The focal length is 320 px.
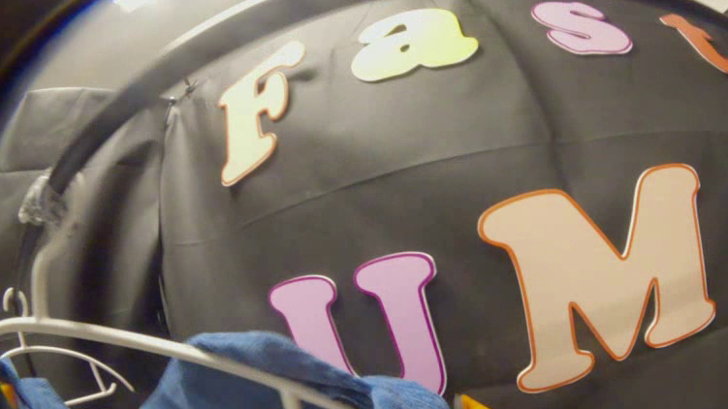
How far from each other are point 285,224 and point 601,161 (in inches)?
19.84

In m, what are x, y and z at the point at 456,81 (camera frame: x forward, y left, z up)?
(0.478, -0.138, 0.244)

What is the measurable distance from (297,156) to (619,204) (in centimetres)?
51.9

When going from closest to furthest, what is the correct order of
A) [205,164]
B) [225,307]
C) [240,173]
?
[225,307] < [240,173] < [205,164]

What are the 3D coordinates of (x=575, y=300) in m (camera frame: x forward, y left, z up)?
(0.304, -0.262, -0.129)

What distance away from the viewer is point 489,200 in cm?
38.8

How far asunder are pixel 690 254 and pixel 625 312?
0.491ft

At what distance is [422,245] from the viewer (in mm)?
413

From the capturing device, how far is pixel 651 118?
1.072 feet

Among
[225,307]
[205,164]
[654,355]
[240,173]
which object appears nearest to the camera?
[654,355]

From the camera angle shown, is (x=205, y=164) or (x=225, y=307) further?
(x=205, y=164)

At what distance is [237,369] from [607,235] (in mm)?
420

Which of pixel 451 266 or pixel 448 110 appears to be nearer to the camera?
pixel 451 266

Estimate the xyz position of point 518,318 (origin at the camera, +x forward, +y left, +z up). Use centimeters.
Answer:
(33.5, -19.5, -16.2)

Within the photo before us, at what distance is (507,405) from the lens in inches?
12.23

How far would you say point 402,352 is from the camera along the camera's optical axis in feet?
1.29

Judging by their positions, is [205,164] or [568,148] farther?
[205,164]

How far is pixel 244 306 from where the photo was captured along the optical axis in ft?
1.69

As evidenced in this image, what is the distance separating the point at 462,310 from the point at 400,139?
0.996ft

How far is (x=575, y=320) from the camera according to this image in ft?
0.98

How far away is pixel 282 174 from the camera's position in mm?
550

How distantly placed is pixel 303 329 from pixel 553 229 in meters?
0.41

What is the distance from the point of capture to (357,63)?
1.899 ft
